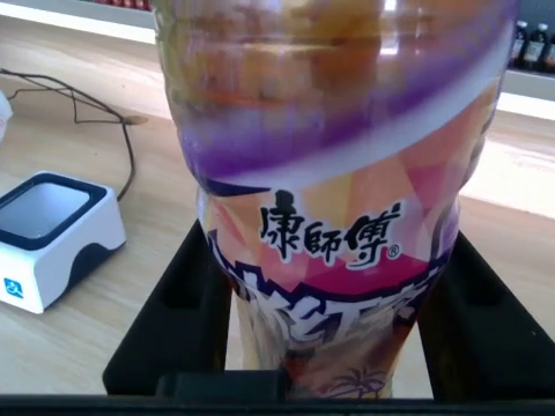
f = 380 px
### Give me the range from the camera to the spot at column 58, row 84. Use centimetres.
approx. 78.1 cm

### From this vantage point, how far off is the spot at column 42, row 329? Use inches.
approx. 12.2 in

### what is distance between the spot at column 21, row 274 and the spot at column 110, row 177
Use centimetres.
approx. 24.6 cm

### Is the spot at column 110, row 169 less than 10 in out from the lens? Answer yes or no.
no

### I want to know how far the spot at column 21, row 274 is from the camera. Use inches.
approx. 11.5 in

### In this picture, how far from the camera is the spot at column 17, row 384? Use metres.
approx. 0.274 m

